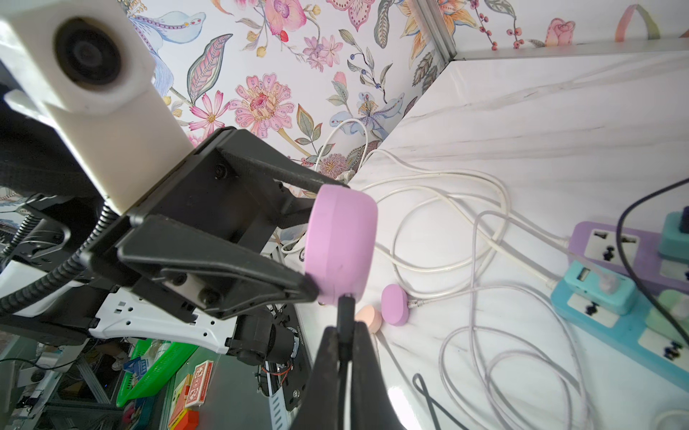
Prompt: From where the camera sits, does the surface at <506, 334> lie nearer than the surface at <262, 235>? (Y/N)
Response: N

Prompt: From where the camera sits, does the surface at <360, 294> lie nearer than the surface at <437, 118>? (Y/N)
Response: Y

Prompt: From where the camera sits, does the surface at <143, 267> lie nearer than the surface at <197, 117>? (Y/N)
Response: Y

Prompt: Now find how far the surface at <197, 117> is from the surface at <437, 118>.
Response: About 22.3 in.

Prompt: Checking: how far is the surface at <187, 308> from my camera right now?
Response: About 5.2 in from the camera.

